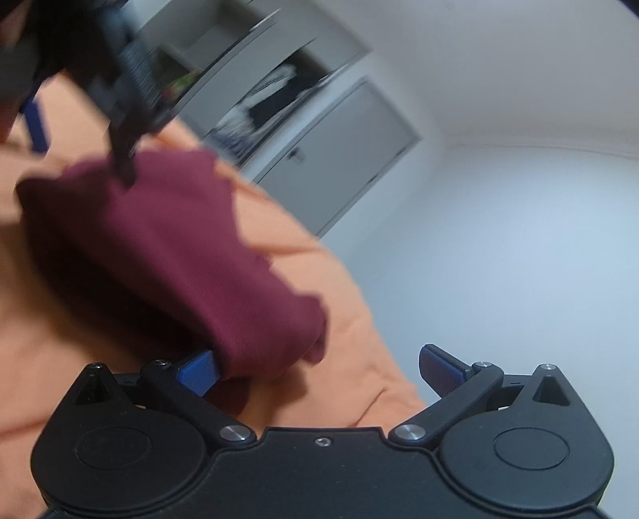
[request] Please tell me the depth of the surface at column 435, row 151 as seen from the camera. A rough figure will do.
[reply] 261 cm
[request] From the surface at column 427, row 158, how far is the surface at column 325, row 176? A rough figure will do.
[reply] 103 cm
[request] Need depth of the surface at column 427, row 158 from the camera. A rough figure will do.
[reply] 263 cm
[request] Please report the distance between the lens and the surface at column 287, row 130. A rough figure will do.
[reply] 239 cm
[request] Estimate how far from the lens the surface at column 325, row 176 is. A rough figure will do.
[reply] 260 cm
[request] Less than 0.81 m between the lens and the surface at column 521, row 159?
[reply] no
